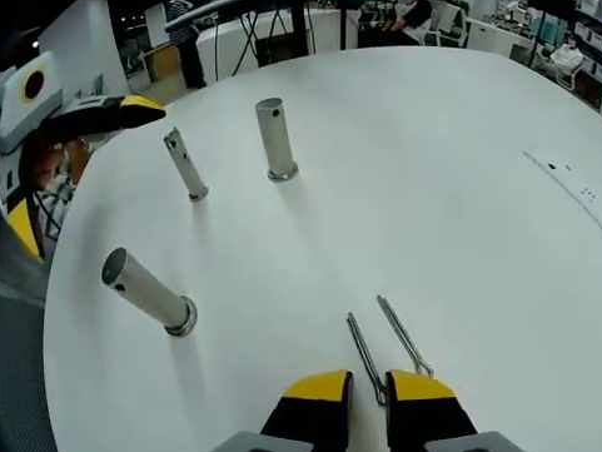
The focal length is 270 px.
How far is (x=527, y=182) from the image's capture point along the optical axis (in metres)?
0.18

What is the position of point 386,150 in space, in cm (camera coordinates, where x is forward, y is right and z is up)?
(22.3, 7.4, 6.9)

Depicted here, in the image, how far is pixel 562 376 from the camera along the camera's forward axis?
0.08 meters

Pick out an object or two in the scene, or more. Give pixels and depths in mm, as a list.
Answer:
- held cotter pin (363, 354): 120 mm

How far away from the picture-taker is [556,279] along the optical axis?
4.59 inches

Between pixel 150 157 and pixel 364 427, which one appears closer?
pixel 364 427

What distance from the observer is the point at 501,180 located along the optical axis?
0.18m

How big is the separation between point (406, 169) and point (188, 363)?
0.697 feet

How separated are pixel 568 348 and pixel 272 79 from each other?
50.0 centimetres

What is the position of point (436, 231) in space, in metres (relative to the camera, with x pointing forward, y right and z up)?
(0.160, 0.089, -0.002)

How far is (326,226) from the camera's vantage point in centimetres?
17.7

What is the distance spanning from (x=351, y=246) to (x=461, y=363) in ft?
0.32

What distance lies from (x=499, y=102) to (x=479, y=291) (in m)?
0.35

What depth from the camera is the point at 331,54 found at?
47.8 centimetres

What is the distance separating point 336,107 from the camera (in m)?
0.29

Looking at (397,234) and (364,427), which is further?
(397,234)

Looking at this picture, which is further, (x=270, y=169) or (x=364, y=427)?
(x=270, y=169)

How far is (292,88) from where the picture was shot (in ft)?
1.16
